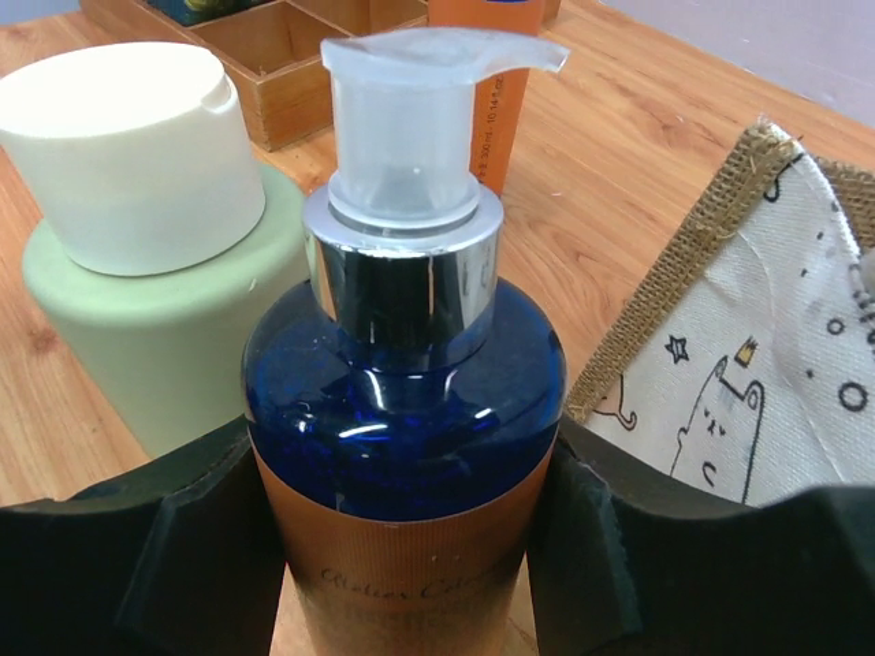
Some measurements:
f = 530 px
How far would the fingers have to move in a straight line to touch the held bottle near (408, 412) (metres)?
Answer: Around 0.074 m
